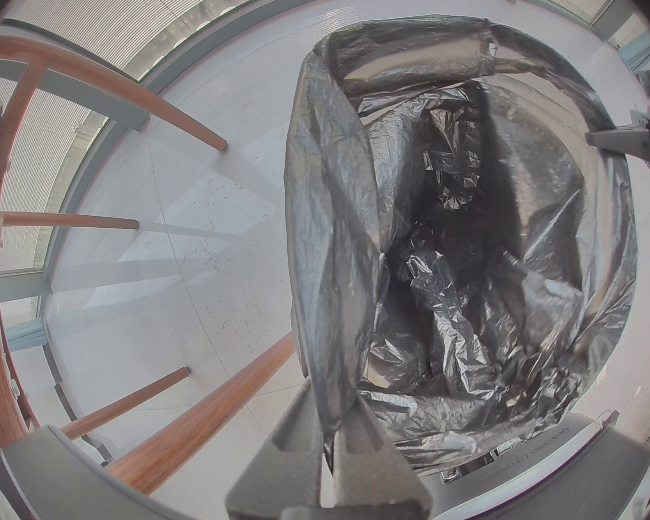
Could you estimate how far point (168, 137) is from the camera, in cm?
41.6
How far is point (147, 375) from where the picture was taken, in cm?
45.6
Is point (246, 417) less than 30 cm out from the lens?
No.
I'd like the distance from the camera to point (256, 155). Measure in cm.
37.8
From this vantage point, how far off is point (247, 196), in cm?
38.2
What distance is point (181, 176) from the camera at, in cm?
40.8
